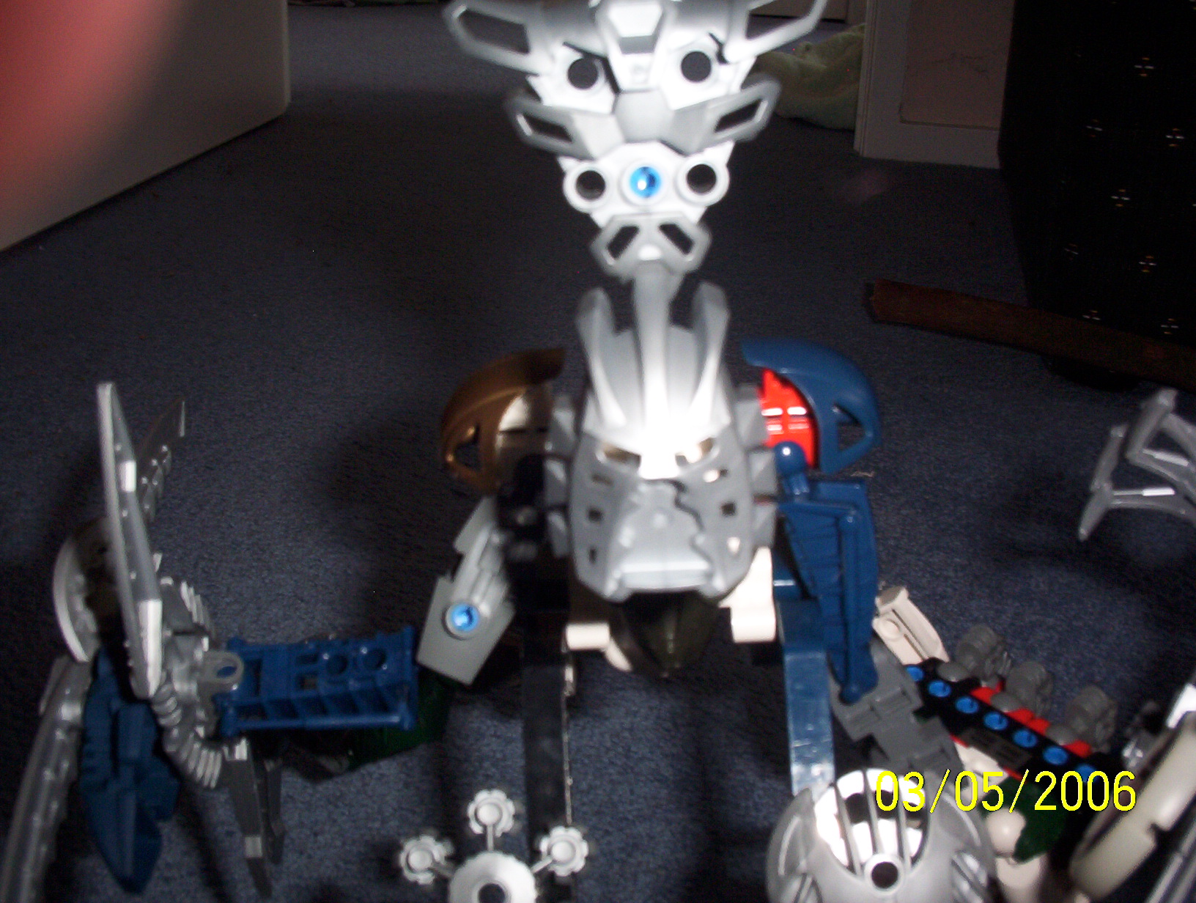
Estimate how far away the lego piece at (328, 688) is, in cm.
28.1
